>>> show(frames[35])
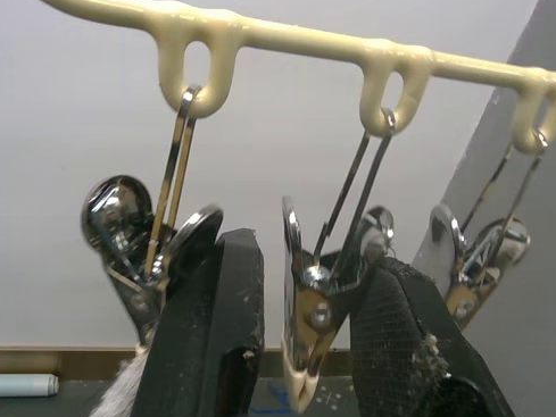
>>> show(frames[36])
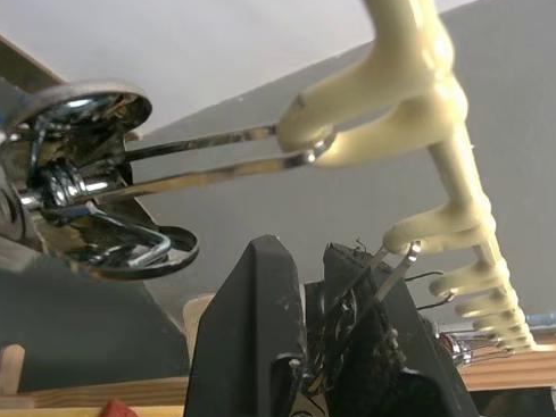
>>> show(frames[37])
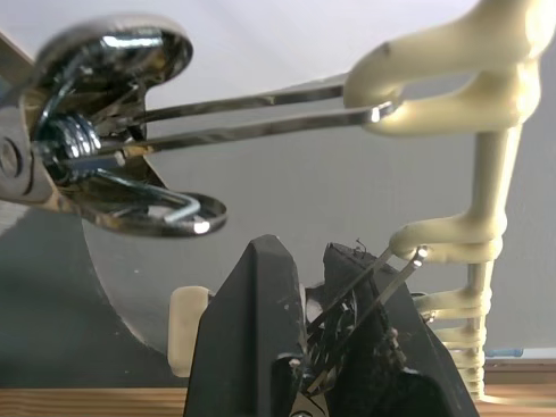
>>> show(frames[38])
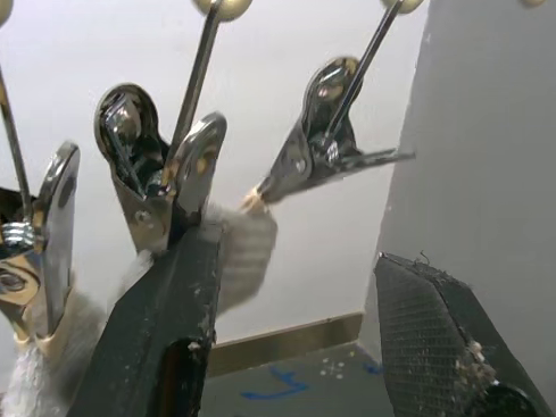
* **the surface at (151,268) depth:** 7.9 cm
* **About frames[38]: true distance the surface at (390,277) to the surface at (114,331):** 5.9 cm
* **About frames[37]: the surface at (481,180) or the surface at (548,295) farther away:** the surface at (548,295)
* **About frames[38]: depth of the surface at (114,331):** 6.4 cm
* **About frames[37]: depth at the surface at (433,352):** 6.6 cm
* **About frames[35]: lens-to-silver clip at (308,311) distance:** 9.6 cm
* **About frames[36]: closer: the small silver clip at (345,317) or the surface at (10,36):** the small silver clip at (345,317)
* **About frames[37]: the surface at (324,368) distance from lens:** 7.6 cm
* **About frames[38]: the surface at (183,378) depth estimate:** 6.4 cm
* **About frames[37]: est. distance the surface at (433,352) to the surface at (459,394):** 0.7 cm
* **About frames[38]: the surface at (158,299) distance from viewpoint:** 7.0 cm
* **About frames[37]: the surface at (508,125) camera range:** 8.8 cm
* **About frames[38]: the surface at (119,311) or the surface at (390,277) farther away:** the surface at (390,277)
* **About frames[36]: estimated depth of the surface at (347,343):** 7.3 cm
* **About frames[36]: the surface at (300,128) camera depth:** 9.2 cm
